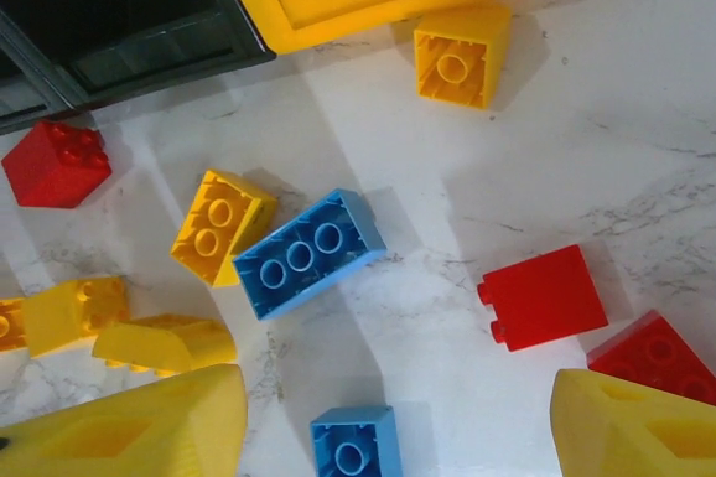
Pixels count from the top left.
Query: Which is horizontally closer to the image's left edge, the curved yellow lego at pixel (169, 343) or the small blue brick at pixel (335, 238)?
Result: The curved yellow lego
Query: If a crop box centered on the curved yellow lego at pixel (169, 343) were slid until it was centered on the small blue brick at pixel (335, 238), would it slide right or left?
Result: Right
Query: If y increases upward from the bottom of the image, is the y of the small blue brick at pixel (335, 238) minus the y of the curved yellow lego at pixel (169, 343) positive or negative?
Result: Positive
